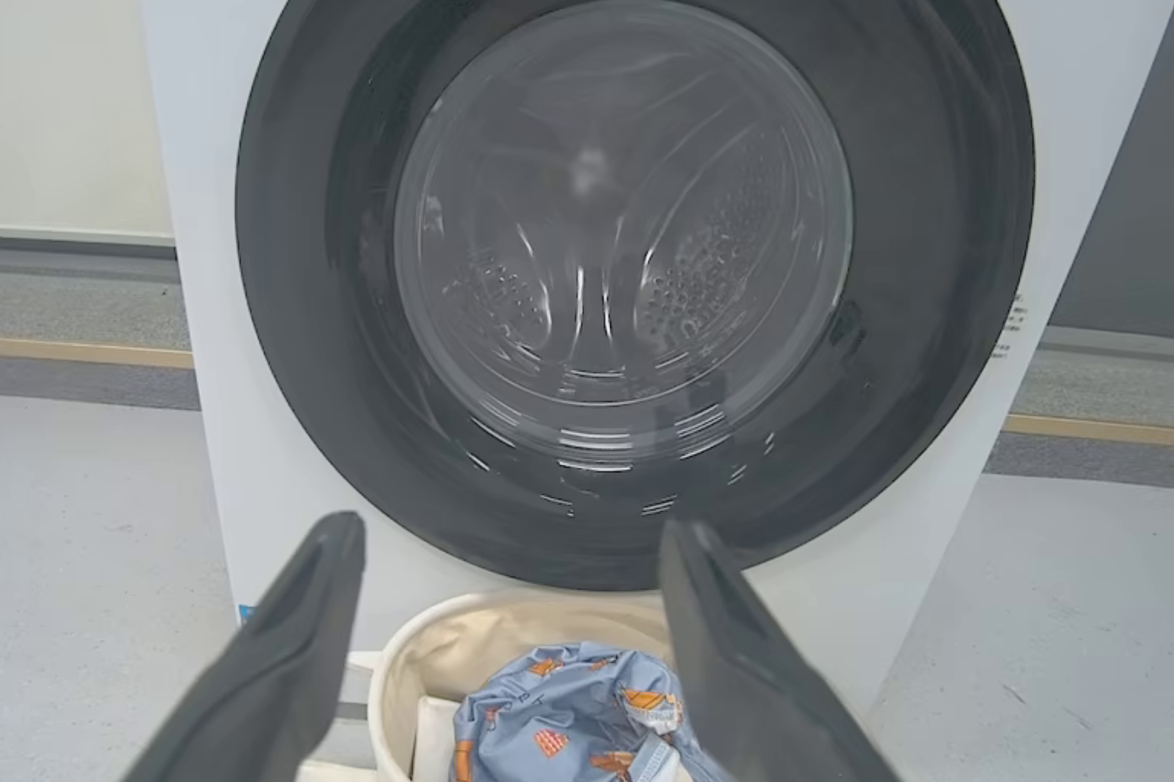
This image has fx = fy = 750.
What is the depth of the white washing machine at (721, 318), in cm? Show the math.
Real size ~ 59.7 cm
Edge pixels: (188, 318), (1046, 318)
Apparent size = 1046 - 188 = 858 px
Distance = focal length * real size / apparent size = 750 * 59.7 / 858 = 52.2 cm
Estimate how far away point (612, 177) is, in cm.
48.5
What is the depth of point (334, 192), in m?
0.47
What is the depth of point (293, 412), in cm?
54.1
